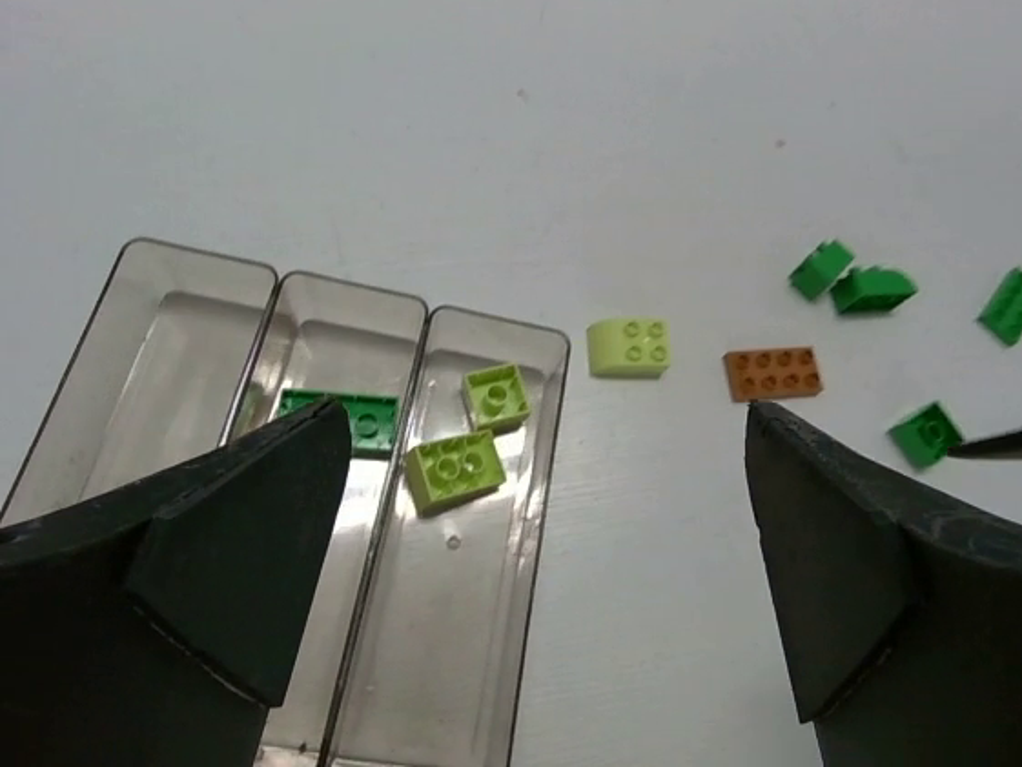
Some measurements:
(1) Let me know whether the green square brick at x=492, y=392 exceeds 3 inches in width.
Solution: No.
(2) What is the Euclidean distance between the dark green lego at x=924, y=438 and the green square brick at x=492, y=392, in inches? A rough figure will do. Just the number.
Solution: 11
